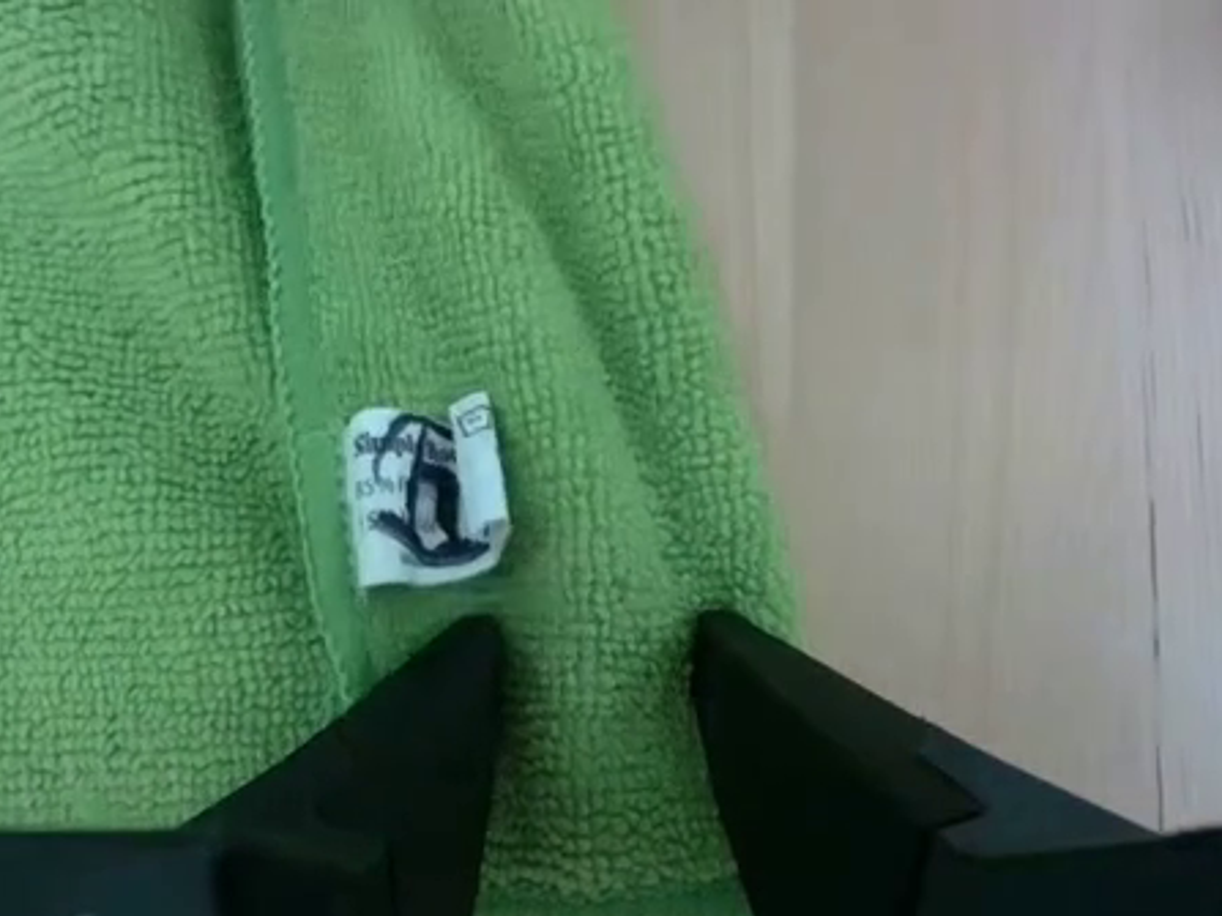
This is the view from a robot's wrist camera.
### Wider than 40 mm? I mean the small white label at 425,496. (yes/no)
no

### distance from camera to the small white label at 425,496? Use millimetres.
roughly 103 mm

